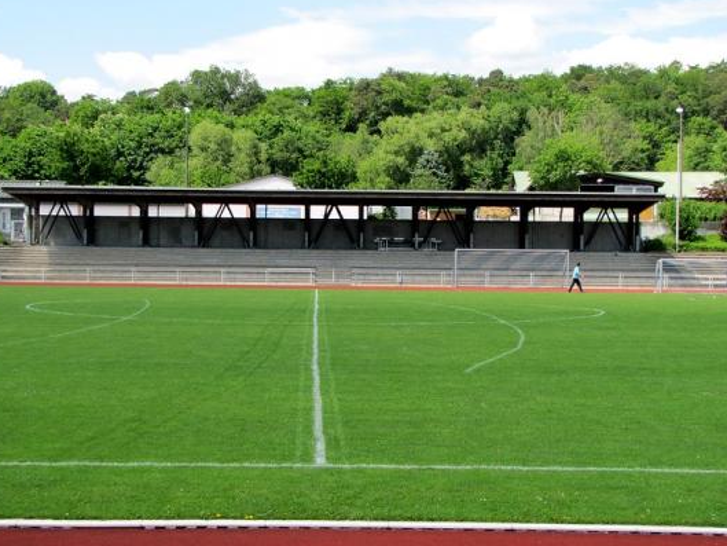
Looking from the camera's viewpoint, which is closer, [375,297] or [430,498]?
[430,498]

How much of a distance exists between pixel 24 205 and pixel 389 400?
6243cm

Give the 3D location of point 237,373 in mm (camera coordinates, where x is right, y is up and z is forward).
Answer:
(-2457, -1949, 18842)

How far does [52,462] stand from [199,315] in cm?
1979

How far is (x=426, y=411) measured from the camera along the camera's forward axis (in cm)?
1519

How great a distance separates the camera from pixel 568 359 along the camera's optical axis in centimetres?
2163

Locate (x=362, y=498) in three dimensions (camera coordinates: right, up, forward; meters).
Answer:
(-0.01, -2.39, 10.28)

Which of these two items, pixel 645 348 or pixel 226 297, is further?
pixel 226 297

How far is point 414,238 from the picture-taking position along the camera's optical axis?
66182mm

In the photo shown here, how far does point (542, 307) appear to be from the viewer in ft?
122

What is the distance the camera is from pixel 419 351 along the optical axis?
74.6 feet

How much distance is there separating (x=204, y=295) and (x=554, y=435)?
3093 cm

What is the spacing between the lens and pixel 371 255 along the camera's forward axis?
207ft

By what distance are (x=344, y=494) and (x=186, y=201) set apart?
183 feet

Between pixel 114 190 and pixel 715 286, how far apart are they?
37.1m

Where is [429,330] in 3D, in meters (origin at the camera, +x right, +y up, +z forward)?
(1.87, -1.63, 27.52)

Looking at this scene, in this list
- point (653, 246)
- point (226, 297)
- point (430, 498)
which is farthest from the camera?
point (653, 246)

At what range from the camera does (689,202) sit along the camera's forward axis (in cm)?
7538

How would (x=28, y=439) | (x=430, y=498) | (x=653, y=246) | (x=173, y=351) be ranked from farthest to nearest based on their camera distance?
(x=653, y=246) > (x=173, y=351) > (x=28, y=439) > (x=430, y=498)

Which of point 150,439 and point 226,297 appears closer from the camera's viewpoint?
point 150,439

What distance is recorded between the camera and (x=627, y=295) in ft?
158

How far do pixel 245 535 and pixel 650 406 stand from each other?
9.05m

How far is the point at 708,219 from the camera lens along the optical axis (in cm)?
7798
